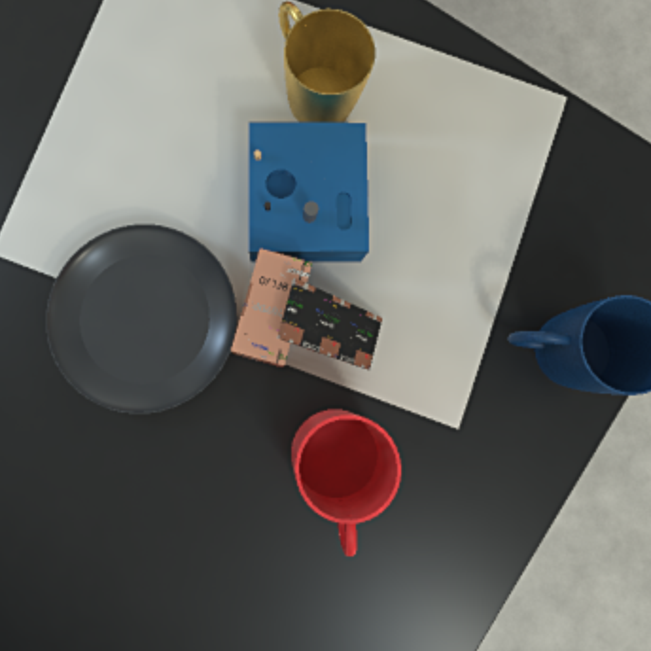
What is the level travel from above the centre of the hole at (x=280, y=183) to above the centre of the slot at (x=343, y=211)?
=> 6.6 centimetres.
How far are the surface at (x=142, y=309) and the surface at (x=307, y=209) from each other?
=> 19.8 centimetres.
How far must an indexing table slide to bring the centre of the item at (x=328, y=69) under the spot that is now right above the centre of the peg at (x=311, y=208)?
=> 14.3 centimetres.
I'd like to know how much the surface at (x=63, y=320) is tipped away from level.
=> 27 degrees.
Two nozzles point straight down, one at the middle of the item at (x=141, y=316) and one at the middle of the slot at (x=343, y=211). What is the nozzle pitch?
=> 21.9 centimetres.
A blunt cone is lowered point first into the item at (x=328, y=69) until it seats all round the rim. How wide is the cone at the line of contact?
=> 8.1 centimetres.
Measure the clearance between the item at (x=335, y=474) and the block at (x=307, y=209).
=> 15.0 centimetres.
